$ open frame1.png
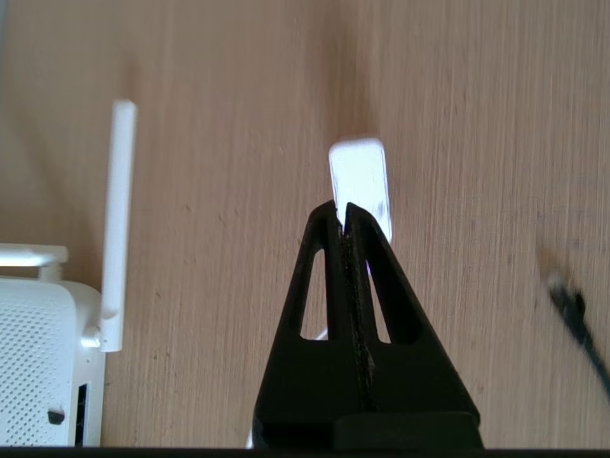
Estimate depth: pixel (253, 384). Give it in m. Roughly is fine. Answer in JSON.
{"result_m": 0.27}
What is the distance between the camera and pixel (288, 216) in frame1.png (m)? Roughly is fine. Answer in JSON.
{"result_m": 0.28}
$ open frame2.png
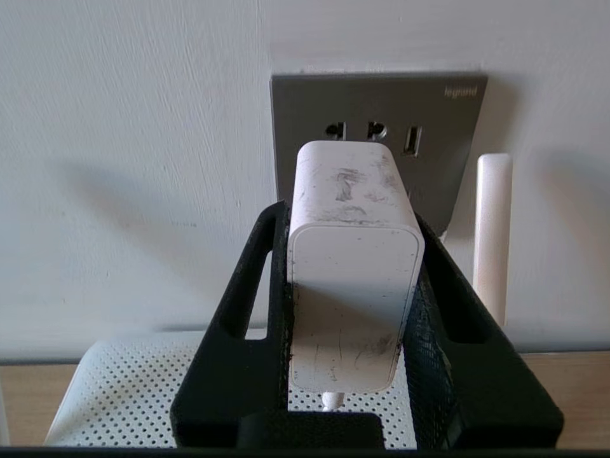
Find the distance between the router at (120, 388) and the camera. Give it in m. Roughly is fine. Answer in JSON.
{"result_m": 0.23}
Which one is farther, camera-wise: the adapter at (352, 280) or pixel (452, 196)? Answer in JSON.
{"result": "pixel (452, 196)"}
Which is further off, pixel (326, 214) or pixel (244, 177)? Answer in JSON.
{"result": "pixel (244, 177)"}
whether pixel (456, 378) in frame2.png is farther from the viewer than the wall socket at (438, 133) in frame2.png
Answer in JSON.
{"result": false}
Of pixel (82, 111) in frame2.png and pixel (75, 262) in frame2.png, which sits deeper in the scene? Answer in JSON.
{"result": "pixel (75, 262) in frame2.png"}
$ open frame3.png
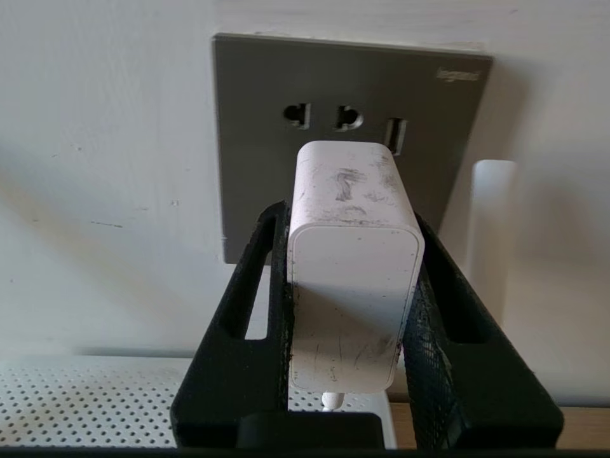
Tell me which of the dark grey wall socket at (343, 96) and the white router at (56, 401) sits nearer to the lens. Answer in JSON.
{"result": "dark grey wall socket"}
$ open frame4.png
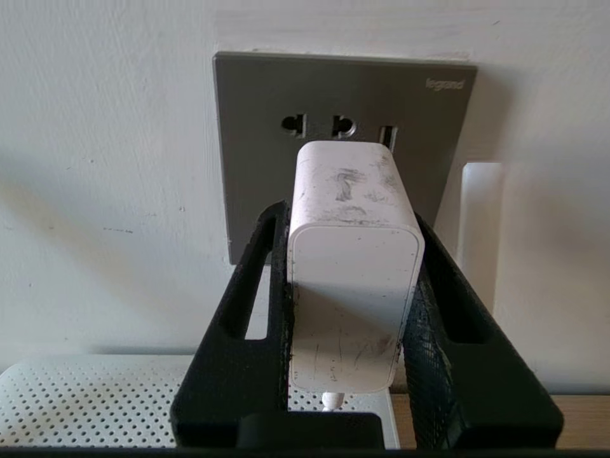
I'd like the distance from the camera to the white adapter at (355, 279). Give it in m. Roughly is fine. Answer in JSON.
{"result_m": 0.10}
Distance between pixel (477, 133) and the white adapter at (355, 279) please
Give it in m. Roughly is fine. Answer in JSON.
{"result_m": 0.10}
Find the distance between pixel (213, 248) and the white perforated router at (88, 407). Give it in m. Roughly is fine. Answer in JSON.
{"result_m": 0.10}
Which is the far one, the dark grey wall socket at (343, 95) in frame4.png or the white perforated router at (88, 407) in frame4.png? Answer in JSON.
{"result": "white perforated router"}
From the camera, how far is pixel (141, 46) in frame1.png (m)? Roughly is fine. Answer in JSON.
{"result_m": 0.32}
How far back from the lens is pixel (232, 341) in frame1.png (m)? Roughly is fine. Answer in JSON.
{"result_m": 0.27}
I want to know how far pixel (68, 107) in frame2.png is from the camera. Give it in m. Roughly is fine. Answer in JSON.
{"result_m": 0.18}
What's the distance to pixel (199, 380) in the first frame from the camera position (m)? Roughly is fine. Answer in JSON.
{"result_m": 0.28}
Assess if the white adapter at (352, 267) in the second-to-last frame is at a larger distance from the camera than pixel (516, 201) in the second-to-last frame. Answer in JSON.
{"result": false}
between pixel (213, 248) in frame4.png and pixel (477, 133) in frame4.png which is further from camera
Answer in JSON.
{"result": "pixel (213, 248) in frame4.png"}
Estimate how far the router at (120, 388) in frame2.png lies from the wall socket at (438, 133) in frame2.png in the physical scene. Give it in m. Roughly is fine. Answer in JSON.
{"result_m": 0.22}
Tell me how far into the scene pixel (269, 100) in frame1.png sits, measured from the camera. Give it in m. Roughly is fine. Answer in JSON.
{"result_m": 0.29}
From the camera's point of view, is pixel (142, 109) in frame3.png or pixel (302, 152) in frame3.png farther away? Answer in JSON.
{"result": "pixel (142, 109) in frame3.png"}
